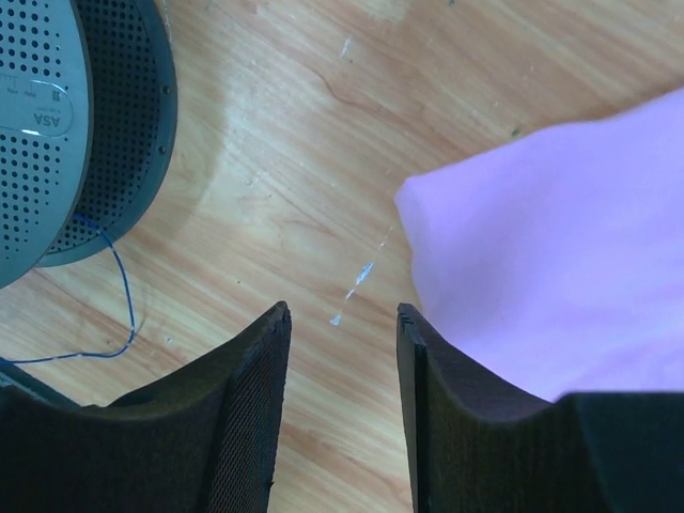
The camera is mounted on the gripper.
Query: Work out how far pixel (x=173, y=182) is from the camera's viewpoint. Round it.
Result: 25 centimetres.
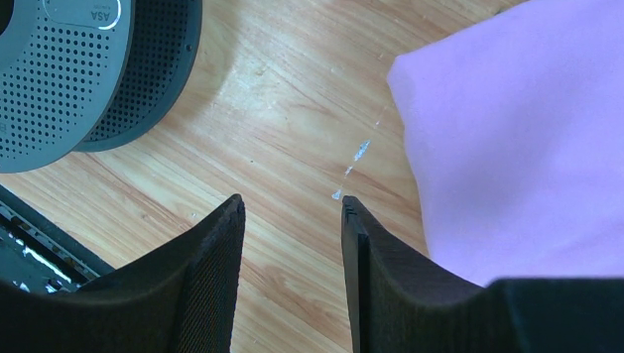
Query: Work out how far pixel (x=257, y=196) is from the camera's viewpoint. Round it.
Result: 28 centimetres.
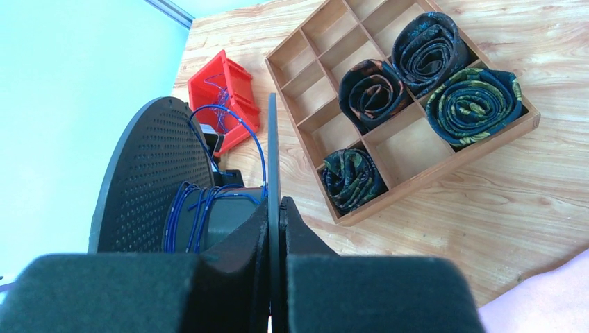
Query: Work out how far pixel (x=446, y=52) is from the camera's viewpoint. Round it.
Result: 38 centimetres.
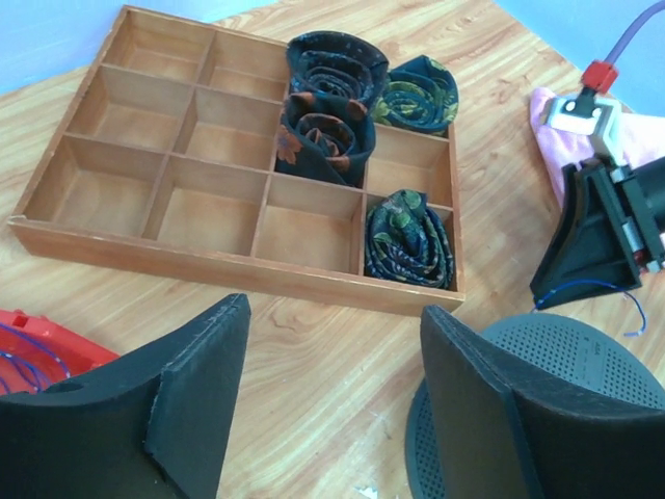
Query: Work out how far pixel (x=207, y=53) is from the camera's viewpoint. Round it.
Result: 43 centimetres.
